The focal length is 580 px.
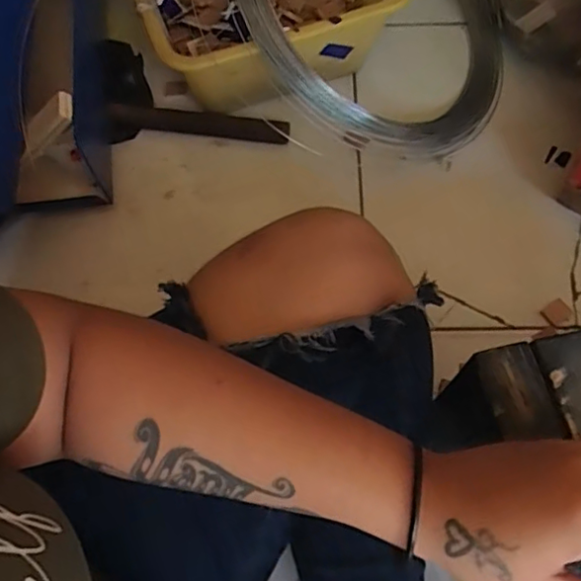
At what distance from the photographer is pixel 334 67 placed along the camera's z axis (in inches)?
25.12

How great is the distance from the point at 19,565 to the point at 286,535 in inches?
9.98

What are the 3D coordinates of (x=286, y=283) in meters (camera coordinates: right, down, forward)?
(-0.003, -0.005, 0.391)

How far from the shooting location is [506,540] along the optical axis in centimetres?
25.1

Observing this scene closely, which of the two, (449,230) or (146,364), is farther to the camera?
(449,230)

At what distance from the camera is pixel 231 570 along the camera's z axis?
1.201 ft

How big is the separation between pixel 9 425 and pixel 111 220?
1.323ft

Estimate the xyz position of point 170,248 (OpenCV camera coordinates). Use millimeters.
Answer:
(-132, -47, 634)

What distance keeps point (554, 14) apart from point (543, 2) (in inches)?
0.66

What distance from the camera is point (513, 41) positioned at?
0.648 metres

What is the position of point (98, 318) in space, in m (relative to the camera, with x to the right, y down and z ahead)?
(-0.098, 0.014, 0.296)

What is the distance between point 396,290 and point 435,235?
0.217 metres

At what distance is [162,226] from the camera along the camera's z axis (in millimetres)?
622

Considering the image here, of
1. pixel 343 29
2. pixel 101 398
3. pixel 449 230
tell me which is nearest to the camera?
pixel 101 398

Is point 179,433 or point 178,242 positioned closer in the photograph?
point 179,433

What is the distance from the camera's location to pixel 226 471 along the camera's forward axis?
28.2cm

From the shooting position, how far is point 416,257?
0.628 meters

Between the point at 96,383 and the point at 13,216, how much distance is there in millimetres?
388

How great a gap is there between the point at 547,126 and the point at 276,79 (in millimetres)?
307

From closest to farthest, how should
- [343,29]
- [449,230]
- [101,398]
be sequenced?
[101,398]
[343,29]
[449,230]

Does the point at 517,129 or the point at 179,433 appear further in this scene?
the point at 517,129

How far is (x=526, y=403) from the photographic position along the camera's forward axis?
323mm

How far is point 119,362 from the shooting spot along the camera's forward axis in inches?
10.99
